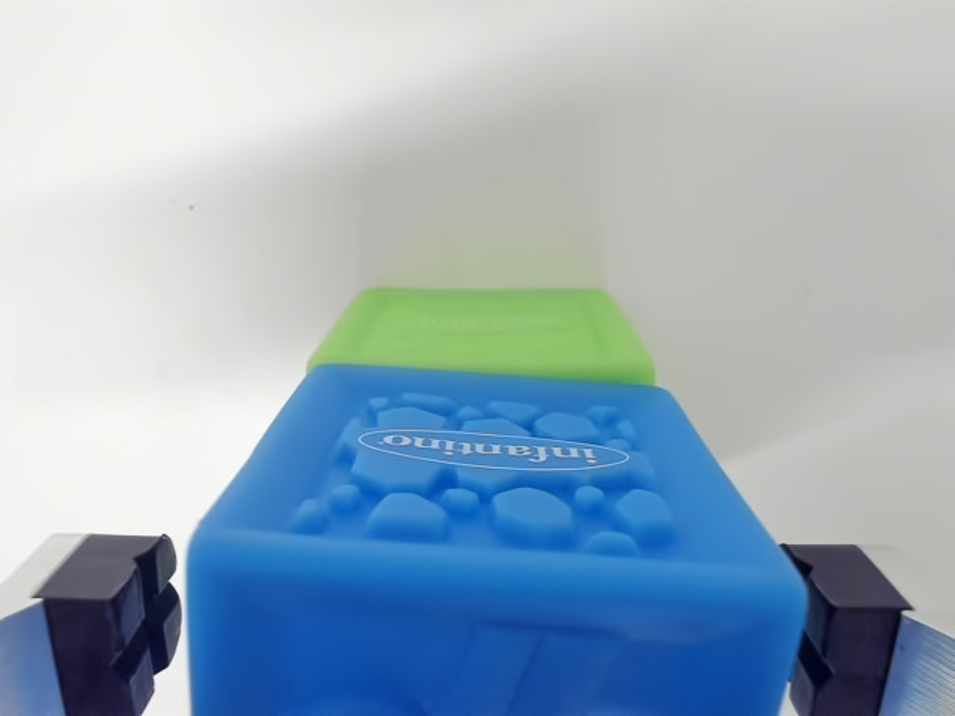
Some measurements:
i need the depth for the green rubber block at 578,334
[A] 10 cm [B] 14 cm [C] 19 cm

B

